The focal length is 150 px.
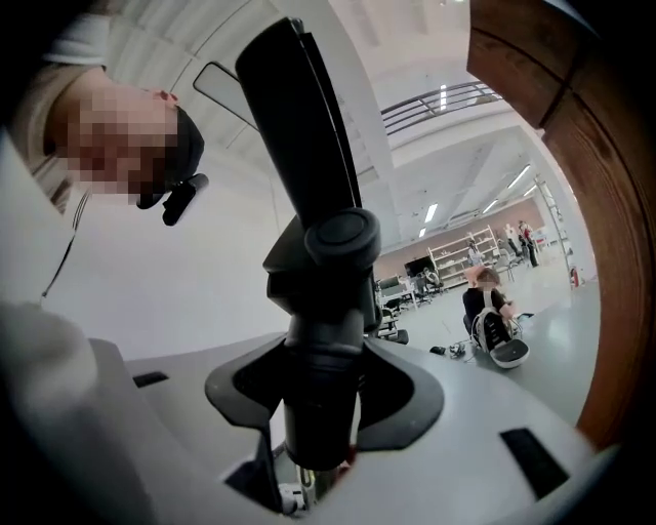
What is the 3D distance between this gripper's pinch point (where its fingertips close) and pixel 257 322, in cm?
105.2

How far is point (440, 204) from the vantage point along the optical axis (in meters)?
3.671

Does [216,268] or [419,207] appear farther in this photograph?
[419,207]

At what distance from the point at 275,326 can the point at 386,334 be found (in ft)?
5.261

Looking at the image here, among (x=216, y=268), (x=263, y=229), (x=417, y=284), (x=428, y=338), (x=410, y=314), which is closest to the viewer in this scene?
(x=216, y=268)

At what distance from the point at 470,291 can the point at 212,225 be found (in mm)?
2374

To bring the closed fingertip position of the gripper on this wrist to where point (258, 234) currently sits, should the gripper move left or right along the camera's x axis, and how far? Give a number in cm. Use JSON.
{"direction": "left", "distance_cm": 59.0}

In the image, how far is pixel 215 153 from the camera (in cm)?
103.5

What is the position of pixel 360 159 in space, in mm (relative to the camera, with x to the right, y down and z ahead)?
(431, -1362, 1847)

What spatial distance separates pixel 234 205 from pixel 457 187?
4.453 m

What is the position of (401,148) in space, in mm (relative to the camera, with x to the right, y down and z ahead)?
(1001, -1542, 1732)

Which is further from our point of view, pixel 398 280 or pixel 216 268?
pixel 398 280

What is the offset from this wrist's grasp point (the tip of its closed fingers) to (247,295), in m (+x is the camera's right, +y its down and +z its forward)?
(-0.545, 0.189, 0.869)

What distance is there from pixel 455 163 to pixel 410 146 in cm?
120.4

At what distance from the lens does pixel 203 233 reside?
0.821 meters

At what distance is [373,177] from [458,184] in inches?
99.23

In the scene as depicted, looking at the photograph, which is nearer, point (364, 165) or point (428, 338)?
point (364, 165)

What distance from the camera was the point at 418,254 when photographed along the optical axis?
616.5 centimetres

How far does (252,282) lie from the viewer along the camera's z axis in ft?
3.440

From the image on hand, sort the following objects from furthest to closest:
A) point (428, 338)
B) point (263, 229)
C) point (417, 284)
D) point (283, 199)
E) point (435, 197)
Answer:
point (417, 284), point (435, 197), point (428, 338), point (283, 199), point (263, 229)

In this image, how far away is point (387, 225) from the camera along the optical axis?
441.9cm

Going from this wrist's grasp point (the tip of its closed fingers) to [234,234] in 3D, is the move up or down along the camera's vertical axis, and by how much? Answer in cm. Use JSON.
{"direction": "up", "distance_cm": 24.7}

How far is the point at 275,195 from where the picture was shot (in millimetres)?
1639

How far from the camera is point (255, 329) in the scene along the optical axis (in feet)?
3.058

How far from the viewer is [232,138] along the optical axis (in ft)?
3.625

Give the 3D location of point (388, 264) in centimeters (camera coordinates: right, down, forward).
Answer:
(272.4, 15.9, 666.6)

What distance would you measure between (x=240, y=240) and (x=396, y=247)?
21.779 feet
